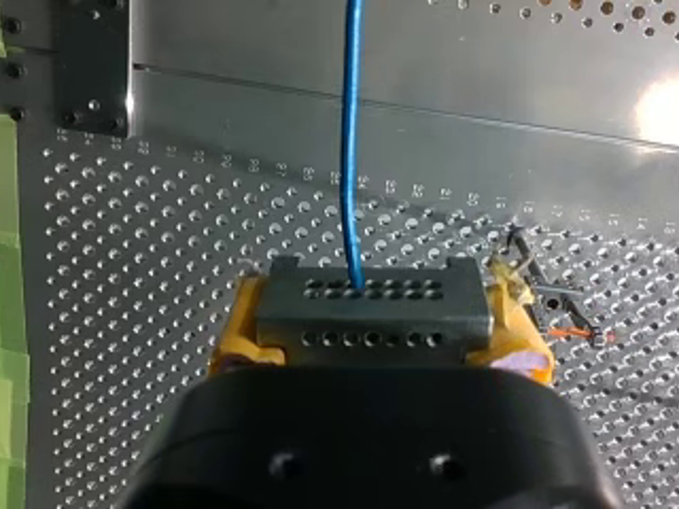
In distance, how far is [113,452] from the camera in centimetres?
60.0

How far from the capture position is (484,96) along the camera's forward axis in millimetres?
447

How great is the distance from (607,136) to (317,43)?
0.215 metres

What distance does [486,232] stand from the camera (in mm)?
484

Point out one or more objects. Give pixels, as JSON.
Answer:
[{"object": "blue cable", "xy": [349, 128]}, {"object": "grey connector", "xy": [370, 304]}]

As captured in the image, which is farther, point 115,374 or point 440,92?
point 115,374

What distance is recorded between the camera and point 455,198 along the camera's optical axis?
47.8 centimetres

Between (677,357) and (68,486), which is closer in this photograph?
(677,357)

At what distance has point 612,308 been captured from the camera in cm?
48.8

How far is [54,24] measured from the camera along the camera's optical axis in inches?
18.75

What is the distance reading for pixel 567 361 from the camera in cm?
50.8

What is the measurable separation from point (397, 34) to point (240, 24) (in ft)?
0.365

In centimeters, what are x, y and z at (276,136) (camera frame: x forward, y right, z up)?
(47.6, -4.6, 8.7)

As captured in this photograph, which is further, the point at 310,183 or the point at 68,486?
the point at 68,486

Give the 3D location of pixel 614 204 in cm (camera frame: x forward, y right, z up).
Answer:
(46.3, 20.2, 3.7)

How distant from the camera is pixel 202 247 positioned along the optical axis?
51.9 centimetres

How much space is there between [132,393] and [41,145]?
0.728 ft

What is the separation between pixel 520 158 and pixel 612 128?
65mm
